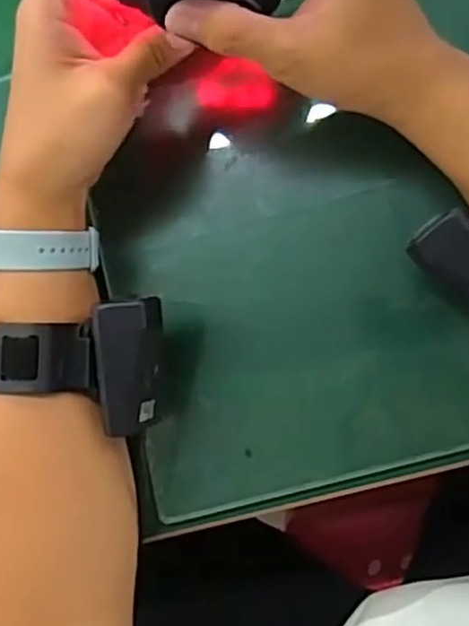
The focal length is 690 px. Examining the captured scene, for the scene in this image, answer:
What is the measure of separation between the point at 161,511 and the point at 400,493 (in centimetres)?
30.9

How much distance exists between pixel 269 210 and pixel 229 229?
2.7cm

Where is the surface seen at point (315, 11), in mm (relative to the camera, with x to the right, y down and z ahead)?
(36, -136, 299)

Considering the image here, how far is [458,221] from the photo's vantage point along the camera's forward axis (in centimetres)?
32.8

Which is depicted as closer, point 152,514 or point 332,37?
point 332,37

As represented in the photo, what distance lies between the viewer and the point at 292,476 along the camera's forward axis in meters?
0.412

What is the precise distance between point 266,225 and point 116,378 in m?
0.126

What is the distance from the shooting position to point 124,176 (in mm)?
429

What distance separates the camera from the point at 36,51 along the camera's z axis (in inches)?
13.18

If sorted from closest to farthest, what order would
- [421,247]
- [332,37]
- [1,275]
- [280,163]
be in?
[332,37], [421,247], [1,275], [280,163]

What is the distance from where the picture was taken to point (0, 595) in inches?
13.81

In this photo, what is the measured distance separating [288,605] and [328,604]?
0.122ft

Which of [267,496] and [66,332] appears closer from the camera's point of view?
[66,332]

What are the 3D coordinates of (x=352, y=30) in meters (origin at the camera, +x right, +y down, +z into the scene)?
(0.054, -0.129, 0.303)

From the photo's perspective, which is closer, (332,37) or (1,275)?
(332,37)

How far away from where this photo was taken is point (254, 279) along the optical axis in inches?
16.27

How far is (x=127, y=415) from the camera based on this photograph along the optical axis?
0.368 metres

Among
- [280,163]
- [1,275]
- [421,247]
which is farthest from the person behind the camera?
[280,163]

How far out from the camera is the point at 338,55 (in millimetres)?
311

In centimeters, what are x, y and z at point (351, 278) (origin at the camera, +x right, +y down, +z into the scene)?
(6.8, -2.1, 40.0)

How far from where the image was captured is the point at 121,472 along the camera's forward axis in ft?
1.301

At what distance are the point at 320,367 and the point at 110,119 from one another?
0.594 feet

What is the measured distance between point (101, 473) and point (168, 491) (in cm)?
6.0
